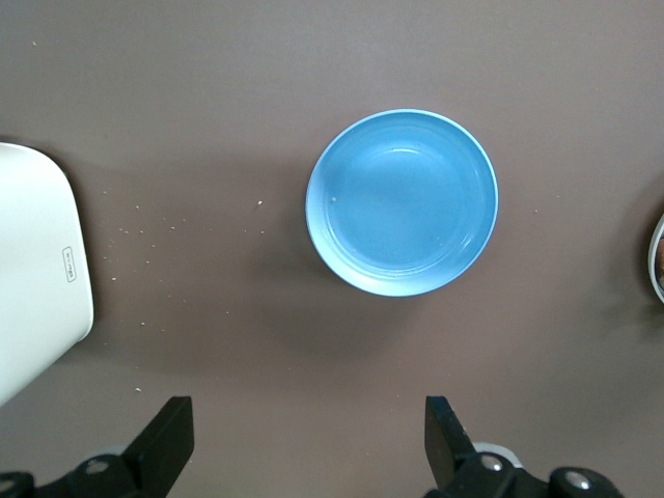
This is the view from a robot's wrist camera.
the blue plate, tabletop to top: 2 centimeters
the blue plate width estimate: 20 centimeters
